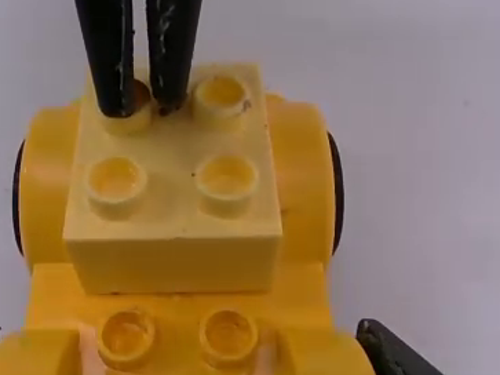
Looking at this wrist-camera photo, should the end effector go up or down to be pointed right at the pale block located at (175, 255)?

up

